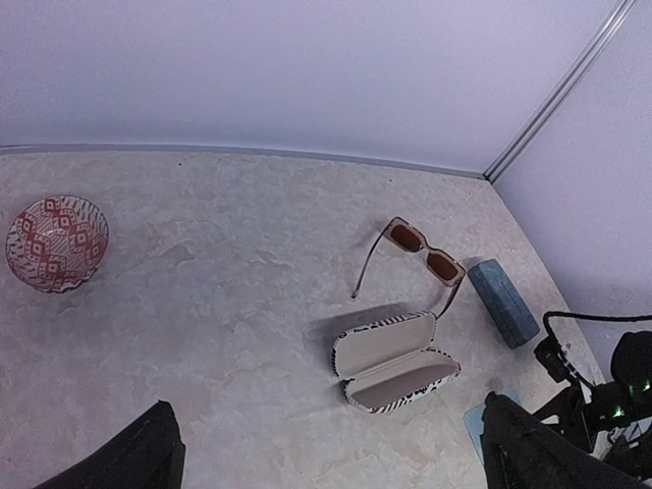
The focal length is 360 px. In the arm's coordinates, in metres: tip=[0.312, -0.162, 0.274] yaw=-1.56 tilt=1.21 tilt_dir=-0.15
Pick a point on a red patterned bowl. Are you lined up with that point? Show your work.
Red patterned bowl: at (56, 242)
Where the gripper would land if lowered straight down: (219, 475)
Gap right in the image ≈ -0.229 m
Gap up in the image ≈ 0.198 m
Image right, in the arm's axes = (cos(yaw), sin(yaw)) = (cos(-1.56), sin(-1.56)) = (0.011, -1.000)
Image up, in the arm's axes = (-sin(yaw), cos(yaw)) = (1.000, 0.011)
Move = gap right × image right + gap up × image up = -0.229 × (0.011, -1.000) + 0.198 × (1.000, 0.011) = (0.195, 0.231) m
New position = tip + move = (0.312, -0.162) + (0.195, 0.231) = (0.507, 0.069) m
Distance to move = √(0.195² + 0.231²) = 0.302 m
Lined up (within 0.02 m)? 0.302 ≥ 0.02, so no
